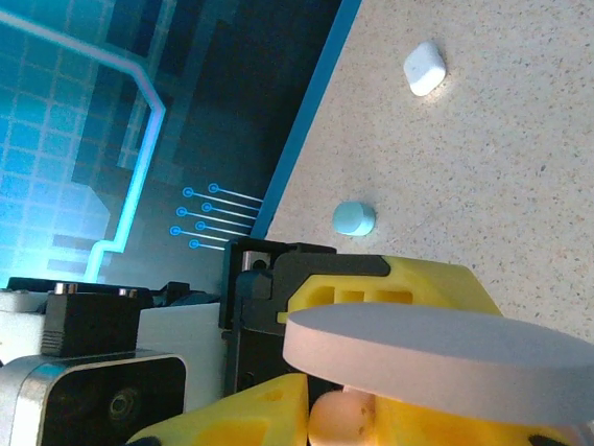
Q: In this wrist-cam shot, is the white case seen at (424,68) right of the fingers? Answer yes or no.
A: Yes
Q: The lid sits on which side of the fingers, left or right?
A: right
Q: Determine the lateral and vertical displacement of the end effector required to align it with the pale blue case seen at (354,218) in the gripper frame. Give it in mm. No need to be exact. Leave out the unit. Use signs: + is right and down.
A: (+19, +121)
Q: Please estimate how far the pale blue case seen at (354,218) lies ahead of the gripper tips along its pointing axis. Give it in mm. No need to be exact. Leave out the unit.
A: 389
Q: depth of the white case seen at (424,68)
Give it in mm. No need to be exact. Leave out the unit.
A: 453
